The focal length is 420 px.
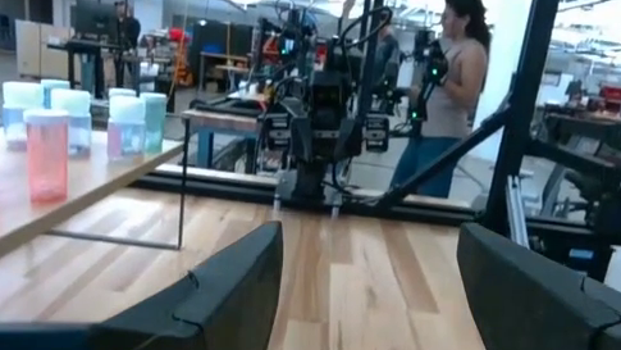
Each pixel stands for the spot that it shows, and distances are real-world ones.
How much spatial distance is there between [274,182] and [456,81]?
129.1 cm

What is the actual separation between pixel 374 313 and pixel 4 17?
5.518 metres

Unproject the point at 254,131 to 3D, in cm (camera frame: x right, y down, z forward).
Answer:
(-23.0, -18.2, 174.6)

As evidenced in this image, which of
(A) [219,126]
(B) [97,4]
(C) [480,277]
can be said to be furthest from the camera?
(B) [97,4]

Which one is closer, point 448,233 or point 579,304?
point 579,304

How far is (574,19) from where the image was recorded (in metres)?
3.881

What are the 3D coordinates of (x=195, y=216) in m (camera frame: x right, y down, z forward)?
(-0.185, 0.066, 0.688)

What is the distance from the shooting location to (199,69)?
4.557 metres

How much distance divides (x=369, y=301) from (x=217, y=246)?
227 millimetres

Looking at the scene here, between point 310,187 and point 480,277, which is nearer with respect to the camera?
point 480,277

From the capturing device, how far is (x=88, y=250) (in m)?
0.536

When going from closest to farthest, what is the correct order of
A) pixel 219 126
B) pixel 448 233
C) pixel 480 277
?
pixel 480 277 < pixel 448 233 < pixel 219 126

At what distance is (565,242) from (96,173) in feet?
2.558

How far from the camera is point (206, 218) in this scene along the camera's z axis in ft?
2.232

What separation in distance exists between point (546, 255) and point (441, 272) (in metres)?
0.316

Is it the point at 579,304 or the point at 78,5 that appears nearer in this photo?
the point at 579,304

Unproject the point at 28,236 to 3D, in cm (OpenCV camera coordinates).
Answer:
(-17.5, 3.8, 27.0)

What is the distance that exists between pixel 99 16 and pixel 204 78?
1.240 m

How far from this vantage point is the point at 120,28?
448.8 centimetres

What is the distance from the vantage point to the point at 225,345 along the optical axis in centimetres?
6.6

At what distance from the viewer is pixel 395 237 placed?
0.685 metres

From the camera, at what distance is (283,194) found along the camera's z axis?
0.762 meters

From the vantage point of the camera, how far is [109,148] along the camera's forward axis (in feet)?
1.323
